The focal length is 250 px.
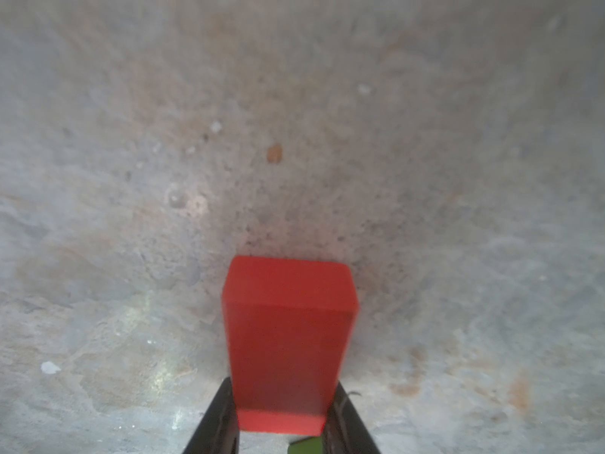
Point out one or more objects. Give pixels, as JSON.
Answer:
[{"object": "red block", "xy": [287, 338]}]

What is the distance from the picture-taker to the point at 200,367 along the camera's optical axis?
0.295ft

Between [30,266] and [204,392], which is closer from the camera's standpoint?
[30,266]

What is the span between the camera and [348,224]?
0.06 metres

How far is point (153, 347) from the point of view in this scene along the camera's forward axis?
84 millimetres

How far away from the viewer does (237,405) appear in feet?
0.25

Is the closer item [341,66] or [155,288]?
[341,66]

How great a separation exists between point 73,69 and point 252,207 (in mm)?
41

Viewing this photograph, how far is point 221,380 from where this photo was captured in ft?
0.31

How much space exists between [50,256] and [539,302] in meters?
0.14

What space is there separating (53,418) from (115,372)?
6.2 cm

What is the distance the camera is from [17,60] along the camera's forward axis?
43 millimetres

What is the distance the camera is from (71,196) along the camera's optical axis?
56mm

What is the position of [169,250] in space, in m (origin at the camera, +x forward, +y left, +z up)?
(0.064, 0.036, -0.006)

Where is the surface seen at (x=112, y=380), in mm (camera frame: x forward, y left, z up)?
(94, 77, -58)

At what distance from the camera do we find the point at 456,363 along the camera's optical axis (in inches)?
3.60

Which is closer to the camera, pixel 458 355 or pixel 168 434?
pixel 458 355
